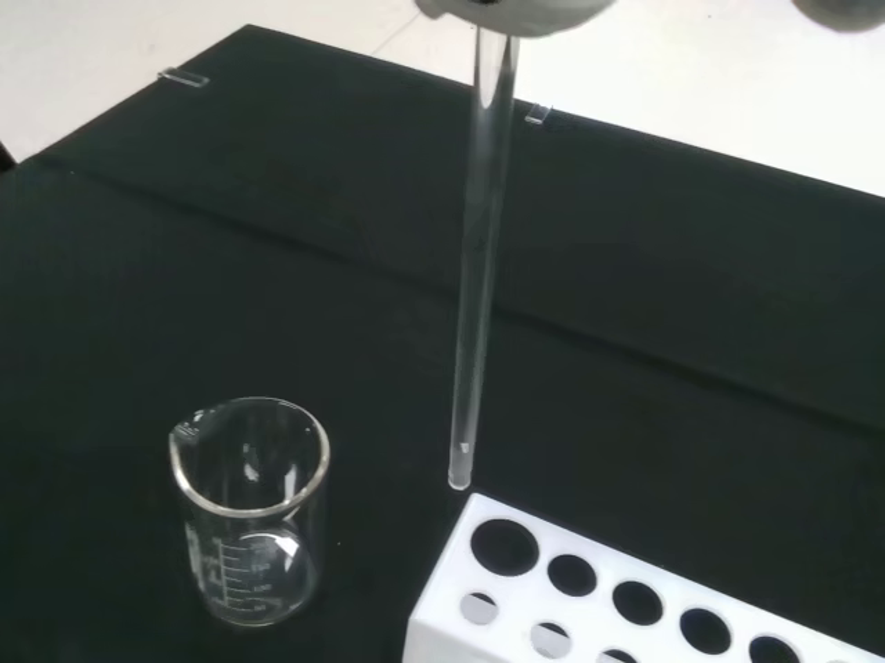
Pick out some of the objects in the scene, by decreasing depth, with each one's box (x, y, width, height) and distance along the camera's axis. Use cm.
- clear plastic clip: [525, 104, 27, 22], 84.9 cm
- clear plastic clip: [158, 68, 52, 20], 81.9 cm
- glass beaker: [169, 398, 161, 229], 41.6 cm

